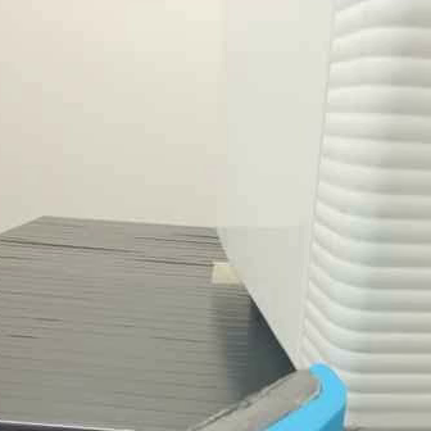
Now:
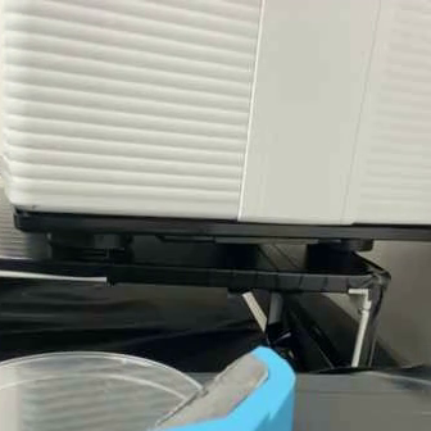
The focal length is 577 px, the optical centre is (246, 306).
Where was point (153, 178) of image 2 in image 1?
out of view
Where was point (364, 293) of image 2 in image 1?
out of view
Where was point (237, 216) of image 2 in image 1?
out of view
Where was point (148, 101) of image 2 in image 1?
out of view
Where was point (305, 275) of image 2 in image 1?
out of view
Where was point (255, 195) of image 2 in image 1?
out of view
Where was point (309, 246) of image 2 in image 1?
out of view
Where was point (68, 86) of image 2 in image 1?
out of view
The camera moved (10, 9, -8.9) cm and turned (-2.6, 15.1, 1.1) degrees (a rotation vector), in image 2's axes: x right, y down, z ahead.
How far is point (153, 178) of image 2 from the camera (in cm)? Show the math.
Same point in image 1: out of view, so can't triangulate
Depth by eye ≈ 33.0 cm
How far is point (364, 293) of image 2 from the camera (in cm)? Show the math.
Same point in image 1: out of view, so can't triangulate
Depth by eye ≈ 41.7 cm
